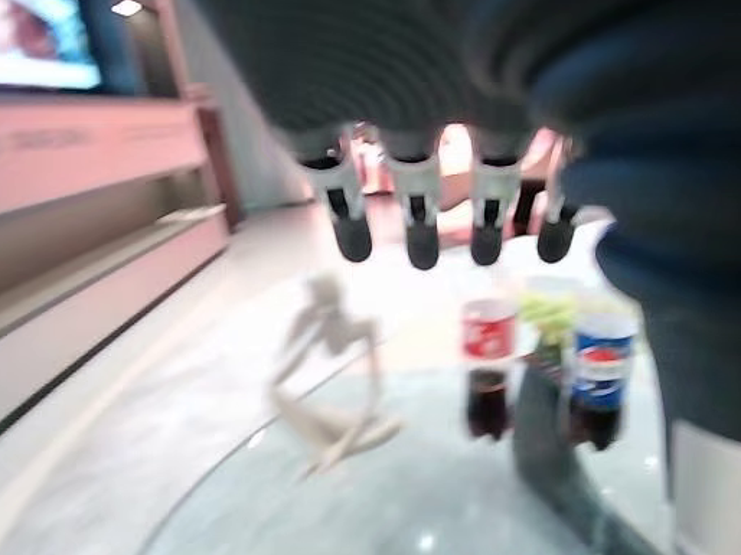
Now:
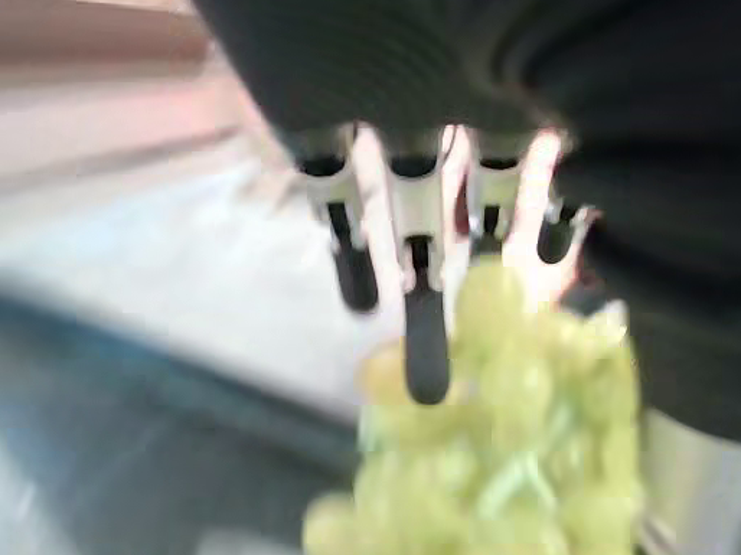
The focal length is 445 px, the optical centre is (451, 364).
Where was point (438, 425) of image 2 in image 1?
out of view
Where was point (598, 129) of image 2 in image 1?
on the gripper
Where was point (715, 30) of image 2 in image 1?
on the gripper
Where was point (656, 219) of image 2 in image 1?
on the gripper
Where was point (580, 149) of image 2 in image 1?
on the gripper
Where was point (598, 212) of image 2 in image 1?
on the gripper
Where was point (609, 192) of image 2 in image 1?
on the gripper
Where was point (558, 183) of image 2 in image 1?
on the gripper
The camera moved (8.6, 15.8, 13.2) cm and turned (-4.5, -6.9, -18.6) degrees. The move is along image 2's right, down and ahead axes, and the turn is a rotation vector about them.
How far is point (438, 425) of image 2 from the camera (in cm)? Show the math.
In image 1: out of view, so can't triangulate
Estimated depth ~ 12.4 cm
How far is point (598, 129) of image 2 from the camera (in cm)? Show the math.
In image 1: it moves with the camera, so can't triangulate
Estimated depth ~ 5.4 cm
